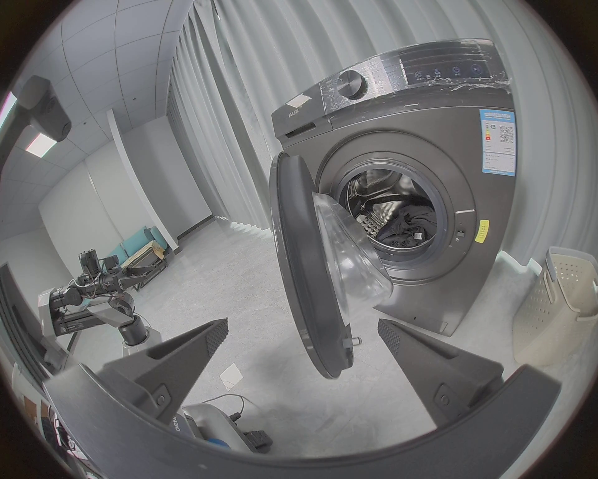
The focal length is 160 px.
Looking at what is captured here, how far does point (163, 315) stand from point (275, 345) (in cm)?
124.3

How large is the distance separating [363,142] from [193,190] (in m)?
4.126

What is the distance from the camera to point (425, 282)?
1.301 feet

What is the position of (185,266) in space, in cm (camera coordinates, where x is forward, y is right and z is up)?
(185.5, -150.4, -36.8)

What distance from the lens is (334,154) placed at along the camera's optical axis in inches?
15.43

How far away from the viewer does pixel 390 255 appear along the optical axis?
49.5 cm

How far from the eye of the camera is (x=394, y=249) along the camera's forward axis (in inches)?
20.04

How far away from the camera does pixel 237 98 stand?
99.2 centimetres

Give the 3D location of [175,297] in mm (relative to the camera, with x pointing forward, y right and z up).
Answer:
(1319, -1240, -583)

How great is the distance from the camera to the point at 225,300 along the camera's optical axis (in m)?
1.076

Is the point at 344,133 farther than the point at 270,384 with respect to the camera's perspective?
No

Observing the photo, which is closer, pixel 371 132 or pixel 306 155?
pixel 371 132

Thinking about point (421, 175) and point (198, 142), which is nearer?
point (421, 175)

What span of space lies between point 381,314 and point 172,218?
166.49 inches

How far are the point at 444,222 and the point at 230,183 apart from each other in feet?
6.197

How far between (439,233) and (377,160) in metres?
0.224

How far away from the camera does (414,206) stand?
0.502 metres

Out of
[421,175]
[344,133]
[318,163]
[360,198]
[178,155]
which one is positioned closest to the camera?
[421,175]

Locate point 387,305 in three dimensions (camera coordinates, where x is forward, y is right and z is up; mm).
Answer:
(578, 355, -269)

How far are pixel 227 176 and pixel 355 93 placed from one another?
1.717m

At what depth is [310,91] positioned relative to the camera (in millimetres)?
312

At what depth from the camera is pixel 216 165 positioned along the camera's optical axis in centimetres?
168.6

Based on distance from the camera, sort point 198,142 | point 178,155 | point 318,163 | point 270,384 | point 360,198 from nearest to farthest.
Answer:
point 318,163 → point 270,384 → point 360,198 → point 198,142 → point 178,155
